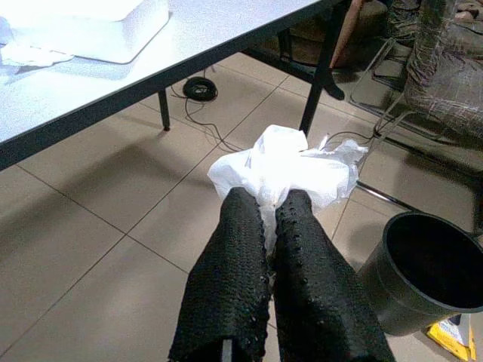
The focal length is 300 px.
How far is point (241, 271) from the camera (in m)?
0.058
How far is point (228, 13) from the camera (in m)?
0.324
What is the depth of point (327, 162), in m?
0.098
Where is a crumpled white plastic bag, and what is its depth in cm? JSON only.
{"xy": [284, 169], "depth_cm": 8.9}
